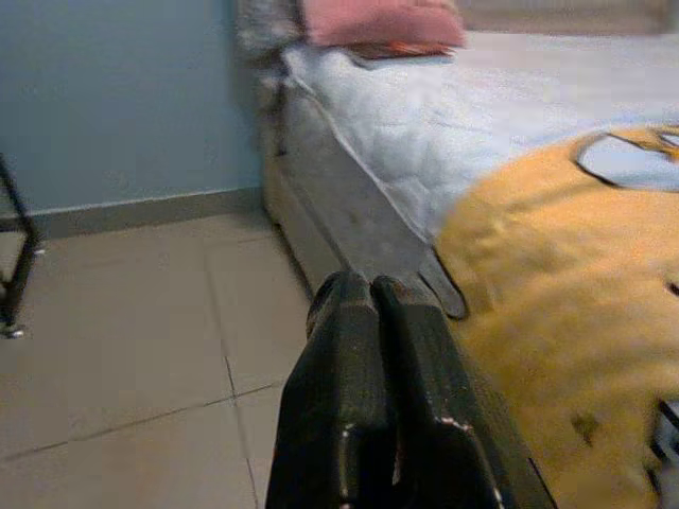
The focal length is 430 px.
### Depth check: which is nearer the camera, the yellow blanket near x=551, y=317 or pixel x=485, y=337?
yellow blanket near x=551, y=317

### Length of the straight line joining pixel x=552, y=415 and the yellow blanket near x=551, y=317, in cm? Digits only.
8.0

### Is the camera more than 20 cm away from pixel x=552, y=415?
yes

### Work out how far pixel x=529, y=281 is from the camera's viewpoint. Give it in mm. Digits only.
398

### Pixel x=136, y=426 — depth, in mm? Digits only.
860

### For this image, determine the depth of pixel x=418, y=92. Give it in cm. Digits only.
71.4

